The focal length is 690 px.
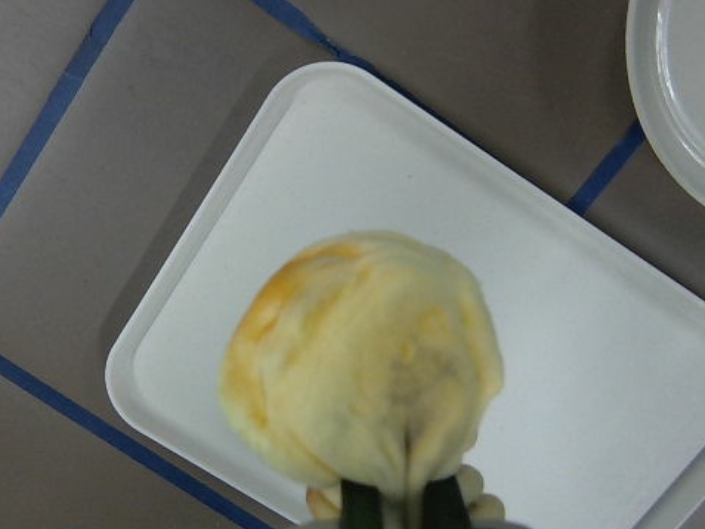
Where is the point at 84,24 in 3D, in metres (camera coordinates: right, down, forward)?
(-0.128, -0.115, 0.324)

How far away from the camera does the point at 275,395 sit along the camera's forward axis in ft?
0.531

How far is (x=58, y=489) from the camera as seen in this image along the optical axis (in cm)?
38.9

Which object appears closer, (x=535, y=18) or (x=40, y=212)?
(x=535, y=18)

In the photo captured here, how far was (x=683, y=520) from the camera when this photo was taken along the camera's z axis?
38.4 centimetres

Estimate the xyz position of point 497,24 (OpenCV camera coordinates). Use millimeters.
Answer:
(68, -113, 321)

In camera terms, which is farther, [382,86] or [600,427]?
[600,427]

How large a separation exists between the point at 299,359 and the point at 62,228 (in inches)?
9.31

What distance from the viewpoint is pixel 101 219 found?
13.71 inches

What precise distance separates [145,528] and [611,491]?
261mm

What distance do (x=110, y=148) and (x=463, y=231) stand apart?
0.594 ft

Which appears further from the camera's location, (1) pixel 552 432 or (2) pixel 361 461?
(1) pixel 552 432

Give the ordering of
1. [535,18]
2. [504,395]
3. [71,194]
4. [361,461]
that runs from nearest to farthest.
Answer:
[361,461], [535,18], [71,194], [504,395]

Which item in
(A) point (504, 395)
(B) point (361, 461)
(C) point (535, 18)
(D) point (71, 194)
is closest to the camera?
(B) point (361, 461)

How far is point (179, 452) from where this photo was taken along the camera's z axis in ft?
1.215

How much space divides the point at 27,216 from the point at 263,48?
0.487 feet

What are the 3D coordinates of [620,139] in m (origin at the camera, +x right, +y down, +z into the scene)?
(0.130, -0.061, 0.334)

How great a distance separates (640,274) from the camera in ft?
1.144

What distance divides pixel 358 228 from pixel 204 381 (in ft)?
0.385

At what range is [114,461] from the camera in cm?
38.4

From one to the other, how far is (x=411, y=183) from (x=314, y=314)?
0.187 meters

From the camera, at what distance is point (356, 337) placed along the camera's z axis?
0.156 metres

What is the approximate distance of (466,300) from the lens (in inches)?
6.50
